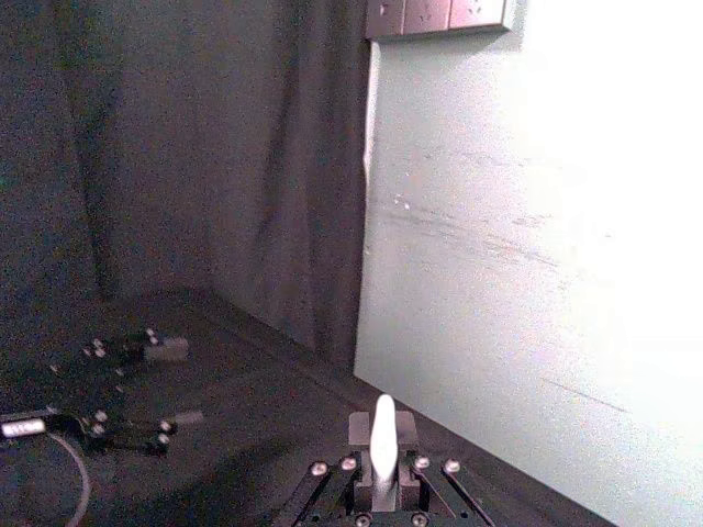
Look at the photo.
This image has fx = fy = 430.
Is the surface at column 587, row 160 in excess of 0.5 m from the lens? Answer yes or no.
yes

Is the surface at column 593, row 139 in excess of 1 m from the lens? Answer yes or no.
no

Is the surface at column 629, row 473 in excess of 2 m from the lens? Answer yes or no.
no

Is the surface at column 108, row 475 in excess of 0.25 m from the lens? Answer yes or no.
yes

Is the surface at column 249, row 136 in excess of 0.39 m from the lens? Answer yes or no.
yes

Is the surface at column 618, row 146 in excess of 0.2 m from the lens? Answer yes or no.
yes

